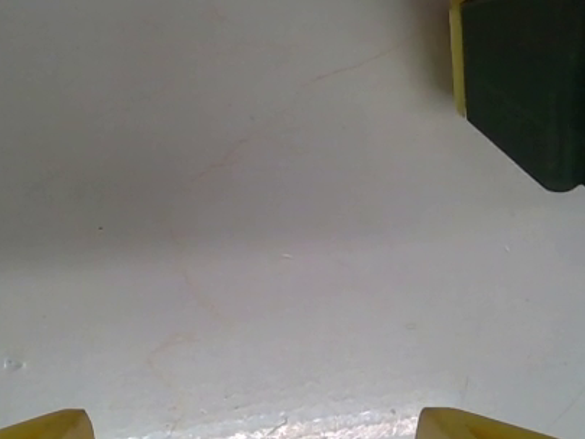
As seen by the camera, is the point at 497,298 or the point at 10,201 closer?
the point at 10,201

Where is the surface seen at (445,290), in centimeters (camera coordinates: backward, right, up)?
(-20.0, 5.2, -2.5)

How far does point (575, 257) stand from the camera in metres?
0.21

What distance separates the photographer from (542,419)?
0.702 feet

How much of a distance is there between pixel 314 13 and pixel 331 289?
0.09 meters

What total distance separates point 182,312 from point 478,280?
0.339 feet

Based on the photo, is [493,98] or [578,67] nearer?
[578,67]

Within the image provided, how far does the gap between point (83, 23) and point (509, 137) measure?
0.13 m

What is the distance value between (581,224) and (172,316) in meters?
0.15

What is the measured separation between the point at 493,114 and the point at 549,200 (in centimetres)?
6.1

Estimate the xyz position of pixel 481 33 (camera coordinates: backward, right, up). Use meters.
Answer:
(-0.154, 0.049, 0.049)

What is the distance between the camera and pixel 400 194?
7.60 inches

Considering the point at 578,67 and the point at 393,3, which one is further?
the point at 393,3

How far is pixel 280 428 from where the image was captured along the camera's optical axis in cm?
18.5

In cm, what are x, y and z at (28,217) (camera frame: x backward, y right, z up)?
(-15.9, -7.7, 0.1)

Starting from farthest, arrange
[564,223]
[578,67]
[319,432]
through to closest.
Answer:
[564,223] > [319,432] > [578,67]

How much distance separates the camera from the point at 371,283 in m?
0.19

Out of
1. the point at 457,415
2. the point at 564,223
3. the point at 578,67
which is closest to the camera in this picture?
the point at 457,415

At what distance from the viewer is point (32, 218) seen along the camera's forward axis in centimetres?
15.9

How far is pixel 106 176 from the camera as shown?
16.5 cm

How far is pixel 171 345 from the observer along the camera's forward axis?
17.3 cm

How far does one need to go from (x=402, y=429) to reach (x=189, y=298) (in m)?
0.09

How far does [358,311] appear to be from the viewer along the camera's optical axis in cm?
19.1
